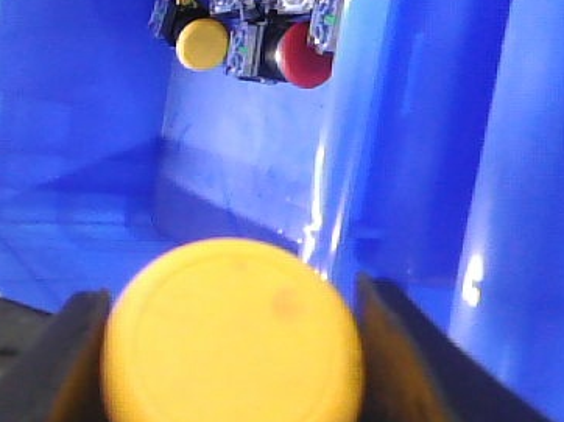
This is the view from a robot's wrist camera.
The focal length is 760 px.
How far does pixel (x=518, y=348) lie from the point of view of this shot? (in m) Answer in a sentence.

In camera coordinates, pixel (x=518, y=348) has a depth of 0.129 m.

pixel (x=66, y=203) further than 1 m from cam
Reply YES or NO.

NO

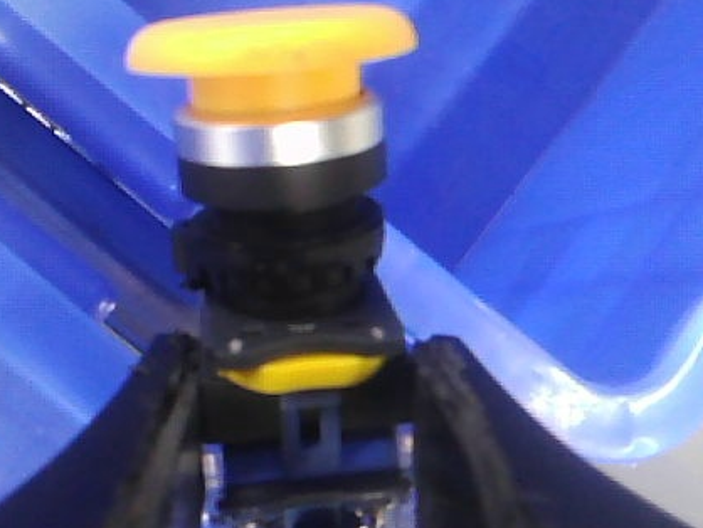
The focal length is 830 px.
How far does pixel (x=480, y=525) lie from the point of view of this shot? (in m) Answer in a sentence.

In camera coordinates, pixel (x=480, y=525) has a depth of 0.071 m.

pixel (x=481, y=401) further than 0.05 m from cam
Reply YES or NO.

YES

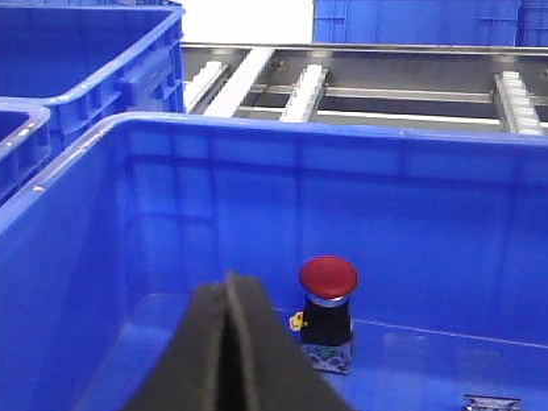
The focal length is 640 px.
How far does pixel (x=409, y=327) lie from the point of view of this shot? (in m) Answer in a sentence.

In camera coordinates, pixel (x=409, y=327) has a depth of 0.461 m.

pixel (x=108, y=356) further than 0.3 m from cam
Reply YES or NO.

YES

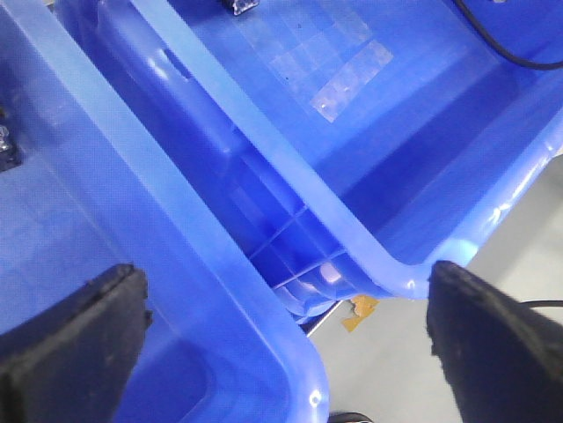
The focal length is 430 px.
How far does pixel (x=526, y=340) lie from the point of view of this shot? (in m) Answer in a sentence.

In camera coordinates, pixel (x=526, y=340) has a depth of 0.075 m.

pixel (x=190, y=335) further than 0.2 m from cam
Reply YES or NO.

YES

